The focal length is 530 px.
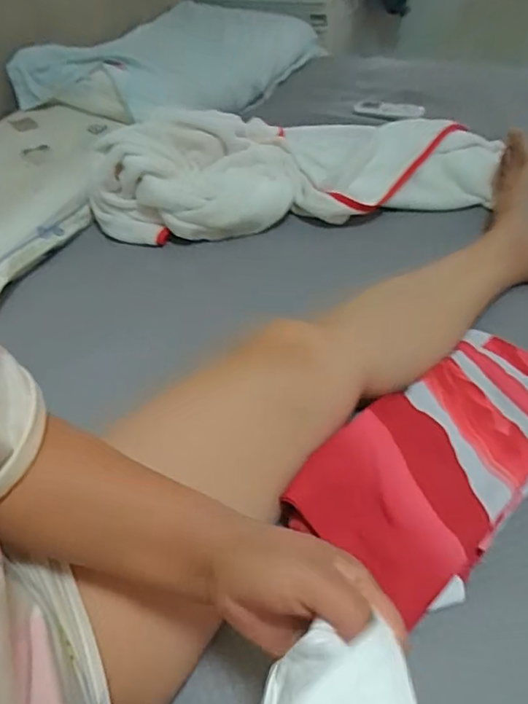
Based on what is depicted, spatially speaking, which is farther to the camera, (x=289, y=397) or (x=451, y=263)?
(x=451, y=263)

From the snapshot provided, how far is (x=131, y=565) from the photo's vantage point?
328 millimetres

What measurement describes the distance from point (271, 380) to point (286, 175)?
422 mm

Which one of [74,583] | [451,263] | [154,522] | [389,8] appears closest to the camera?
[154,522]

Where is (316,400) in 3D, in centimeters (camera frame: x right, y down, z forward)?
(5.4, 5.0, 54.5)

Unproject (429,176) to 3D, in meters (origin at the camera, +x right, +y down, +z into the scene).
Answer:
(0.264, -0.280, 0.845)

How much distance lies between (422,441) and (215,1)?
4.360ft

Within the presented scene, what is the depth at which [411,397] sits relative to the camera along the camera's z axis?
0.550 m

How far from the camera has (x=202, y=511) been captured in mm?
322

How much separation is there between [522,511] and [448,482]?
0.232 feet

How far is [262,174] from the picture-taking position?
0.806 metres

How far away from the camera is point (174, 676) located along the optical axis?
15.80 inches

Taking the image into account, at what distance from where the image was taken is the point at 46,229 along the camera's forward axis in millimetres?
824

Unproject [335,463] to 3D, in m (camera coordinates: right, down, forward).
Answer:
(0.063, 0.099, 0.471)

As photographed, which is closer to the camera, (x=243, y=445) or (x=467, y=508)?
(x=467, y=508)

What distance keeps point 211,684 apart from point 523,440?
34.7cm

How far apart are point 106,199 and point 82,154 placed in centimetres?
8.6

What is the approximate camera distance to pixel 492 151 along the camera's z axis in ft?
2.852

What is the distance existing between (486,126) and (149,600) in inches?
49.97

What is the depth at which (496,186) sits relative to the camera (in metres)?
0.790

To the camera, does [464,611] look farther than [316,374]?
No

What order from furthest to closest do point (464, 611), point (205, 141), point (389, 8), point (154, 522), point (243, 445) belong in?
point (389, 8)
point (205, 141)
point (243, 445)
point (464, 611)
point (154, 522)

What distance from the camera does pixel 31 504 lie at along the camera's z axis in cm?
33.7
